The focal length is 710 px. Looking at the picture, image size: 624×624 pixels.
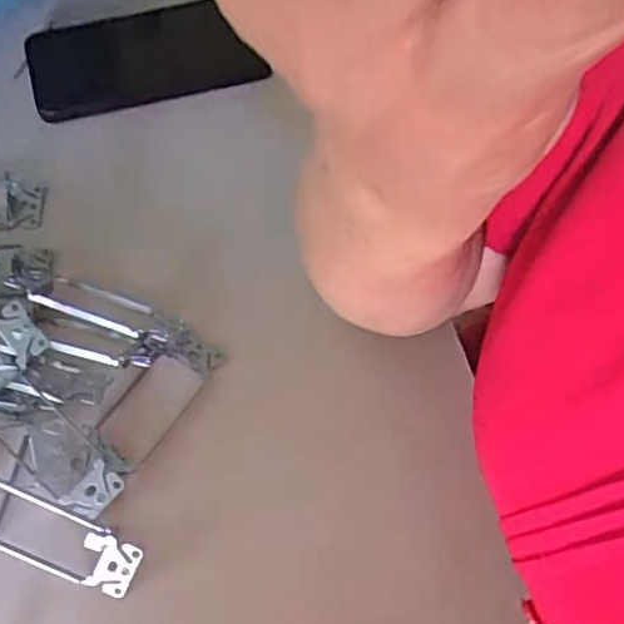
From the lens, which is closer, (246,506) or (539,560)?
(539,560)

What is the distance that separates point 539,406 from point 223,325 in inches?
8.17

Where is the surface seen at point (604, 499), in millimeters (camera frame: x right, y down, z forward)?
(105, 68, 263)

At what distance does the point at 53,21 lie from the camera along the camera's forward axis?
1.803ft

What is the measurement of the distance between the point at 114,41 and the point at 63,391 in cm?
31.1

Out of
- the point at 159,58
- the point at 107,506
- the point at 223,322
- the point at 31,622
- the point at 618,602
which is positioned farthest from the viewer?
the point at 159,58

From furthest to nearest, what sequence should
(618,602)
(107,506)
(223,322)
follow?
1. (223,322)
2. (107,506)
3. (618,602)

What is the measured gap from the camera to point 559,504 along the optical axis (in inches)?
10.81

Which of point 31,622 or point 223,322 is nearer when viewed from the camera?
point 31,622

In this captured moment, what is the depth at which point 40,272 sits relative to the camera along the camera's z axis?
45.0 centimetres

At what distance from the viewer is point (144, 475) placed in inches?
15.30

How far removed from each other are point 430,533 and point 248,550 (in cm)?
9.7

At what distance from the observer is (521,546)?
0.951ft

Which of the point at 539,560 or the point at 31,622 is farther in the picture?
the point at 31,622

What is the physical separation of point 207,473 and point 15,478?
10.6cm

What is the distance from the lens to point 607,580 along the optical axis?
0.262m

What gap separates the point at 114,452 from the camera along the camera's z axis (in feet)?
1.255

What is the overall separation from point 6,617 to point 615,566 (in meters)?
0.286

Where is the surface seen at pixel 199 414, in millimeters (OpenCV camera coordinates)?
(-66, 60, 412)

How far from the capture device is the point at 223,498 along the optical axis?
0.388 meters

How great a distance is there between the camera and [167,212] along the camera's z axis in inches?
20.45

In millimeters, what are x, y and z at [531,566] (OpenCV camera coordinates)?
(88, 103, 287)

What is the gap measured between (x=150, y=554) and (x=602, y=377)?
239mm
